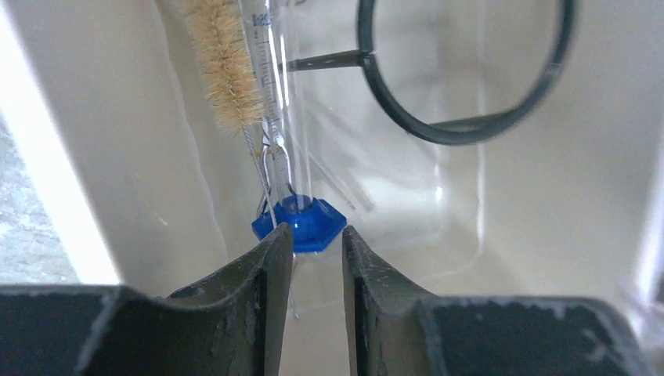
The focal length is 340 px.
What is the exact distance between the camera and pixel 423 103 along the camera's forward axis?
249 mm

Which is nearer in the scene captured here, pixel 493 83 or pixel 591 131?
pixel 591 131

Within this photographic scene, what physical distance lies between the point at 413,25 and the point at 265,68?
4.40 inches

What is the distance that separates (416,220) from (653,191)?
161 mm

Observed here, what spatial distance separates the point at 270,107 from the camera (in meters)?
0.197

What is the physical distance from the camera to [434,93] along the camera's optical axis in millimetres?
246

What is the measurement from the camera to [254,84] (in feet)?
0.545

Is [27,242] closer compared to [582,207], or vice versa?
[582,207]

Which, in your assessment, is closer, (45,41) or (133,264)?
(45,41)

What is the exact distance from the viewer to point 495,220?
228 millimetres

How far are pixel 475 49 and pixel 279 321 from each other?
0.634 ft

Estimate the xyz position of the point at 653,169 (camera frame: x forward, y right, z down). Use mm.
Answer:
(129, 125, -8)

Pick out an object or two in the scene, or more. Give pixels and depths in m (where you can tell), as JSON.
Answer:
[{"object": "wire ring", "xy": [469, 125]}, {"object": "brush", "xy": [222, 62], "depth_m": 0.163}, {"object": "bin walls", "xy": [102, 118], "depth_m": 0.106}, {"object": "blue-capped tube", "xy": [301, 222], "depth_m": 0.192}]

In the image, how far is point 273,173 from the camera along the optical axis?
0.221m

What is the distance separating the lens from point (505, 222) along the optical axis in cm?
21.8

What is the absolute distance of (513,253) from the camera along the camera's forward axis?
8.51 inches

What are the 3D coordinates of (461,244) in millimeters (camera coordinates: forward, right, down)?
(264, 102, 42)

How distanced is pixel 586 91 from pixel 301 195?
0.497ft
